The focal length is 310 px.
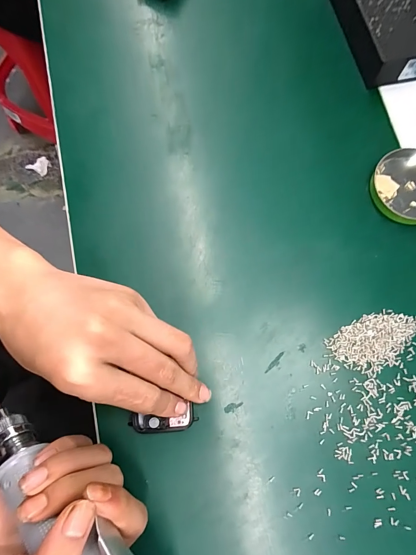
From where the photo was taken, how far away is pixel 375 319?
0.770ft

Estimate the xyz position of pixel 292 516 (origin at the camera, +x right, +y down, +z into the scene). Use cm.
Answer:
(6.0, 16.9, 18.4)

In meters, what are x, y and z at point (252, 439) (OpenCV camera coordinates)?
(0.033, 0.121, 0.204)

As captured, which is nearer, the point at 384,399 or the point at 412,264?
the point at 384,399

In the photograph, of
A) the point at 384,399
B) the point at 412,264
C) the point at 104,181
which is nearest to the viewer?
the point at 384,399

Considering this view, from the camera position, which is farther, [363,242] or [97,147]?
[97,147]

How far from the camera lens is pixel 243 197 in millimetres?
286

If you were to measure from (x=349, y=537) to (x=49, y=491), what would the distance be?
19.8cm

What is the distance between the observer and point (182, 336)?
0.179 meters

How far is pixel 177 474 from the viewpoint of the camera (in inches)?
7.72

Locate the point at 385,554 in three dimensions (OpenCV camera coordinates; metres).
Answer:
(0.123, 0.190, 0.174)

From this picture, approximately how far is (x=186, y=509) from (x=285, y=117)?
34.9 centimetres

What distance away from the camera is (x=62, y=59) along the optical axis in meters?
0.332

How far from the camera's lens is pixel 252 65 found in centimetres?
33.3

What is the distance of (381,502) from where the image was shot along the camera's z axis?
18.6 centimetres

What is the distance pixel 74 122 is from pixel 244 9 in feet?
0.694

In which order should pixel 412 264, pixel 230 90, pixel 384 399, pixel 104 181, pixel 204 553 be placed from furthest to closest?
1. pixel 230 90
2. pixel 104 181
3. pixel 412 264
4. pixel 384 399
5. pixel 204 553

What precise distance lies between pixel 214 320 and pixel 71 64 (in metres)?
0.278

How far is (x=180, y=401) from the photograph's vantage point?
7.71 inches

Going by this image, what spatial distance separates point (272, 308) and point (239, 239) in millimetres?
66

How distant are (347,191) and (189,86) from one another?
0.177m

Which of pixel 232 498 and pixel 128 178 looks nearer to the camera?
pixel 232 498

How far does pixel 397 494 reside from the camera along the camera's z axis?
0.188 m
